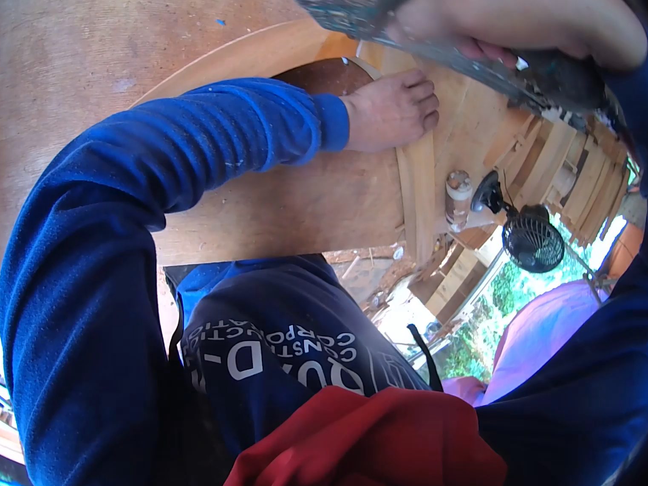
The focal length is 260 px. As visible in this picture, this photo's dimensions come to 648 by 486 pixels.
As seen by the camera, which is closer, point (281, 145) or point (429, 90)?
point (281, 145)

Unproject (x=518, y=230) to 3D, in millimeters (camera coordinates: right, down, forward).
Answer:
(511, -24, 546)

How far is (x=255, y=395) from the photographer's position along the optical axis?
15.1cm

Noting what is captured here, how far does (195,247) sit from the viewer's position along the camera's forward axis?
0.34 metres

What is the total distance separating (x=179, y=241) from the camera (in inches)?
12.43

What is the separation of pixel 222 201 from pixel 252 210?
46 millimetres

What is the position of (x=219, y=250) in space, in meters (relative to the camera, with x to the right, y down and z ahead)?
(-0.151, 0.012, 0.359)

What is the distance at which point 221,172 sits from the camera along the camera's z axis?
185 mm

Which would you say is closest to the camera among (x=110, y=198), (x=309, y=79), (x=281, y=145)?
(x=110, y=198)

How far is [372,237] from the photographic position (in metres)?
0.51

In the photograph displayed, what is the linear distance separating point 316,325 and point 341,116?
20.4cm

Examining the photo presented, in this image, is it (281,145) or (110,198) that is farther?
(281,145)

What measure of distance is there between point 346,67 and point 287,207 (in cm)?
20.9

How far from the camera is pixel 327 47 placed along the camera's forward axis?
0.656 ft

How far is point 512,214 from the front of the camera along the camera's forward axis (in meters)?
0.58

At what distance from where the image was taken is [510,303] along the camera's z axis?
573.8 cm

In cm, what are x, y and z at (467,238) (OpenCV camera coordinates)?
(146.8, -3.0, 238.7)

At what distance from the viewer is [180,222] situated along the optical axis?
29.7 centimetres

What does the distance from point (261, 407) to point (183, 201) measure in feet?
0.52

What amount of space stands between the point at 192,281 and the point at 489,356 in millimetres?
6267

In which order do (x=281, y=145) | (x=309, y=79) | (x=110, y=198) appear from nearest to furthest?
1. (x=110, y=198)
2. (x=281, y=145)
3. (x=309, y=79)

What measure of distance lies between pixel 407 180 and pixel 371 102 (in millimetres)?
187
